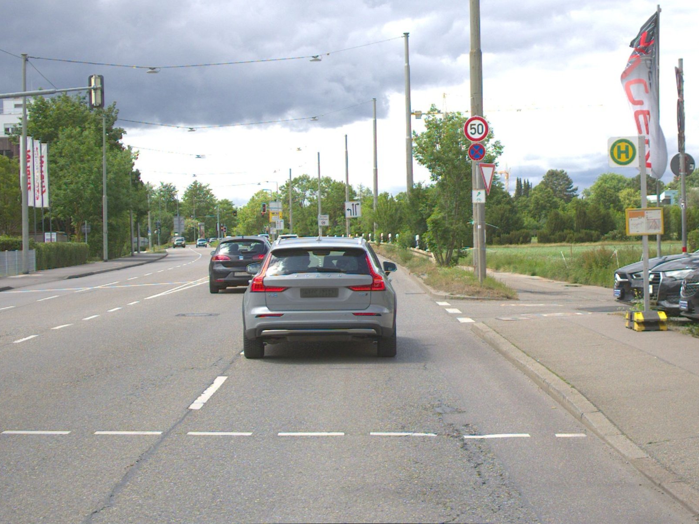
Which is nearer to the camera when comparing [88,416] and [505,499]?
[505,499]

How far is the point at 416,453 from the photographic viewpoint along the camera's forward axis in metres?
10.7

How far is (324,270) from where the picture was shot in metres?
16.9

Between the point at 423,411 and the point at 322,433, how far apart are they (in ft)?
5.50

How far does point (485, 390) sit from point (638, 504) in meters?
6.36

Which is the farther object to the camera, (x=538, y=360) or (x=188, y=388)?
(x=538, y=360)

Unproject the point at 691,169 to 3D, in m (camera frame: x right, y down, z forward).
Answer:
(5.86, -1.57, 25.59)

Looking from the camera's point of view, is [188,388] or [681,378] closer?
[681,378]

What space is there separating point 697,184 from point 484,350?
7.31 meters

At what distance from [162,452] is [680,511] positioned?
3.86 m

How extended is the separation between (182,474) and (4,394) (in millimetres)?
5348

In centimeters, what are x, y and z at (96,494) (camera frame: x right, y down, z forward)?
(-151, 138, 893)

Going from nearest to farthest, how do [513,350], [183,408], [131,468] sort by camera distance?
1. [131,468]
2. [183,408]
3. [513,350]

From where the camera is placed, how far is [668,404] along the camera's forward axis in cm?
1238

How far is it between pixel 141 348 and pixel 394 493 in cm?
1185

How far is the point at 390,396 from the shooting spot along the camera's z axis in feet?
46.8

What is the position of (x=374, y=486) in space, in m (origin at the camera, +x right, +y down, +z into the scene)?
(0.15, 1.40, 9.38)

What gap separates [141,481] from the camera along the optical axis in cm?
952

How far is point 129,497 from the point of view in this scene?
8.96 meters

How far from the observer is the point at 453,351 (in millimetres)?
19721

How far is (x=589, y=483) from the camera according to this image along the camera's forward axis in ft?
30.7

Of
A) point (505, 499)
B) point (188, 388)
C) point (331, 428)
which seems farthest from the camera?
point (188, 388)

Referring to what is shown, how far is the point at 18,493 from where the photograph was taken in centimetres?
898
